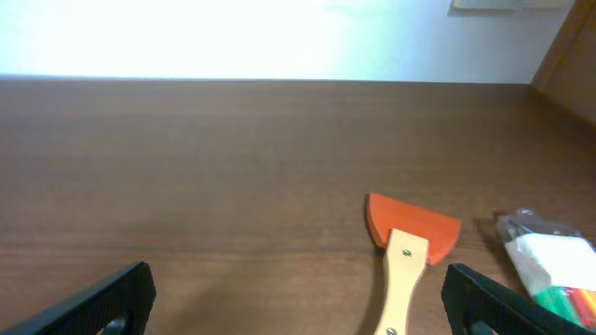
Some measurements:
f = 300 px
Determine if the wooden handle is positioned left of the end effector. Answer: No.
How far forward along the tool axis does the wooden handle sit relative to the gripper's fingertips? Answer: 0.15 m.
